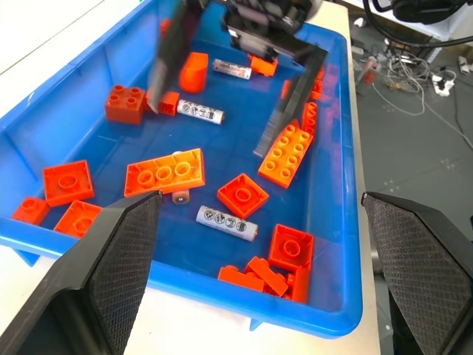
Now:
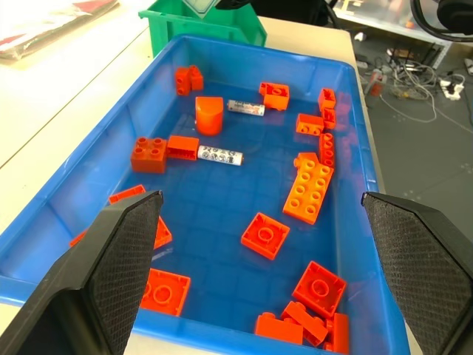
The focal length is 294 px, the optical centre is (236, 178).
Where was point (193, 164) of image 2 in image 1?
[171, 118]
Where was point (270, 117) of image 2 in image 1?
[256, 82]
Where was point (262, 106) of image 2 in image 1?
[249, 69]
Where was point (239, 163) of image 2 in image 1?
[219, 122]
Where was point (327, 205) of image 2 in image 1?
[302, 171]
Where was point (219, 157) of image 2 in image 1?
[199, 112]
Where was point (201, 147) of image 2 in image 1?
[181, 101]
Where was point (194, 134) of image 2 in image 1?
[175, 88]
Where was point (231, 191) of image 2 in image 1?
[208, 148]
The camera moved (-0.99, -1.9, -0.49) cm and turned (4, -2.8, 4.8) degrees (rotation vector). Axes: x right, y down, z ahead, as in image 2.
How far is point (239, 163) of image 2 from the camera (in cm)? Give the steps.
In image 1: (219, 122)
Lens distortion: small
With the camera's turn undone = (219, 122) rotated by (-4, 2.8, -4.8) degrees = (230, 144)
Disparity in y = 144 - 163 = -19 px
Pixels from centre = 144 - 178 = -34 px
Depth = (focal length * move down - pixels from centre * move ahead) / disparity = (294 * (-1.9) - (-34) * (-0.49)) / (-19) = (-558.6 - 16.66) / (-19) = -575.26 / (-19) = 30.3 cm
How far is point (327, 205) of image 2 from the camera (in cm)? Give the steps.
In image 1: (302, 171)
Lens distortion: small
With the camera's turn undone = (302, 171) rotated by (-4, 2.8, -4.8) degrees = (317, 185)
Disparity in y = 185 - 205 = -20 px
Pixels from centre = 185 - 178 = 7 px
Depth = (focal length * move down - pixels from centre * move ahead) / disparity = (294 * (-1.9) - 7 * (-0.49)) / (-20) = (-558.6 - (-3.43)) / (-20) = -555.17 / (-20) = 27.8 cm
